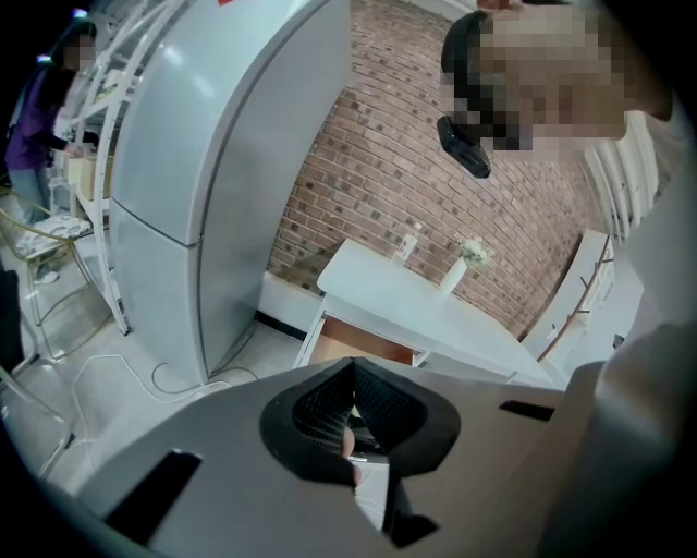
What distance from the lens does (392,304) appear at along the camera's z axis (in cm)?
37.5

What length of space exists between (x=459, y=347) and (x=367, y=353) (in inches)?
10.27

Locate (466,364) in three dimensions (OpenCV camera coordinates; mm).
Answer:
(332, 249, 381)

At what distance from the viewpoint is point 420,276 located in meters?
0.869

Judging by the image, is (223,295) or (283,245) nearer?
(223,295)

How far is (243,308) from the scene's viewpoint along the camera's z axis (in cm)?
74.3

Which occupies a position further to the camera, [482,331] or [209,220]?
[482,331]

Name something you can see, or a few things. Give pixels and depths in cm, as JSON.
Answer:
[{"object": "grey fridge", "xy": [219, 165], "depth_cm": 24.8}]

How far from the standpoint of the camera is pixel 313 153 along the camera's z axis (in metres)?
0.672

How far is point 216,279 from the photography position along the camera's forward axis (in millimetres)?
425

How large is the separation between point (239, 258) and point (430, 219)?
0.874 meters

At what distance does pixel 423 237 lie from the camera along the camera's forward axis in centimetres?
80.5

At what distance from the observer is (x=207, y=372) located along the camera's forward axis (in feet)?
1.694

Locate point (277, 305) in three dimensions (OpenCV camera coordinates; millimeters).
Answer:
(-441, 172, 947)

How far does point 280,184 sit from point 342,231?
365 millimetres

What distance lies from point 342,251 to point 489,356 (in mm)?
575

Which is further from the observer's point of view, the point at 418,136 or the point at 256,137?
the point at 418,136

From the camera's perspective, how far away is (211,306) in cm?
44.8
